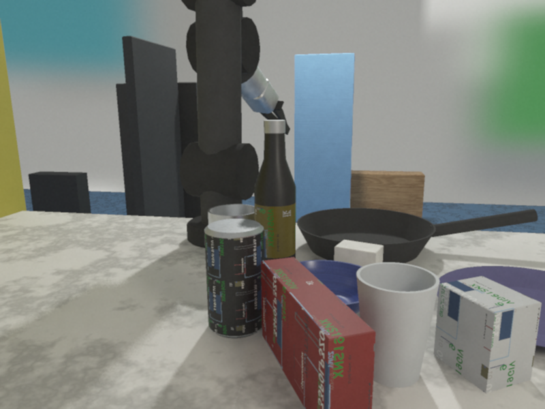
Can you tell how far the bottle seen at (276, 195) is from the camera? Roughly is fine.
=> 60 cm.
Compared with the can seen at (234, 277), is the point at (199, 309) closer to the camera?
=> No.
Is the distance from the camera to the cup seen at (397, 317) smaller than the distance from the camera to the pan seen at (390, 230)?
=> Yes.
